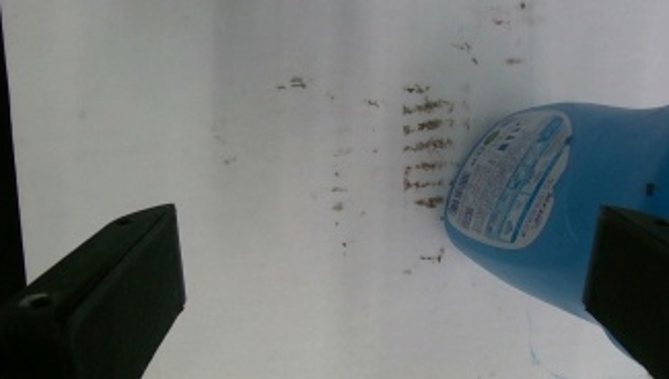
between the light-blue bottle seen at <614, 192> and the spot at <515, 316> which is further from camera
The spot at <515, 316> is further away.
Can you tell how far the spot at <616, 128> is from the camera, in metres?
About 0.145 m.
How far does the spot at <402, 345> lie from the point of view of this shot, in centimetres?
27.2 cm or so.
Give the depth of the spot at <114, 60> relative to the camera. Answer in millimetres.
I'd estimate 255 mm.
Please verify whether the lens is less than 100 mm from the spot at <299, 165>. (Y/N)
N.
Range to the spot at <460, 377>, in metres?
0.275 m from the camera.
